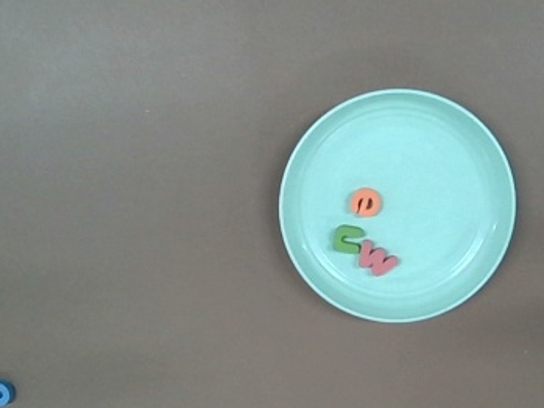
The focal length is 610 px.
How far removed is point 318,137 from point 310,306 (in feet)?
0.504

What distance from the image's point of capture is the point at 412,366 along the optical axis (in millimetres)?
544

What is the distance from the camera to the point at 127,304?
57.6 cm

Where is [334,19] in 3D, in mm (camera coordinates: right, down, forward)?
(53, -151, 510)

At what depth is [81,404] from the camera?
599 millimetres

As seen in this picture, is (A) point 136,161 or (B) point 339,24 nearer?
(B) point 339,24

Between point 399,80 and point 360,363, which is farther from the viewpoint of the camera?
point 360,363

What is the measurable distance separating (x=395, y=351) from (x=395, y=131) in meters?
0.201

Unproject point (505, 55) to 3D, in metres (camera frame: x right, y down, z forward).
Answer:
(0.194, -0.124, 0.492)

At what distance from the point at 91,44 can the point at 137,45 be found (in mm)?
40

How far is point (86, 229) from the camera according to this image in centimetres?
57.1

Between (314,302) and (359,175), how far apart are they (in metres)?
0.125

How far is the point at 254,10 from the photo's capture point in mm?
519

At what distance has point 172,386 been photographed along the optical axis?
582mm

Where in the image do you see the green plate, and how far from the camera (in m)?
(454, 167), 0.506 m

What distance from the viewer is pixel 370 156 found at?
51.7 cm

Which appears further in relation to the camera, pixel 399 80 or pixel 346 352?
pixel 346 352

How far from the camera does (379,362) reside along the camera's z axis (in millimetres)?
548
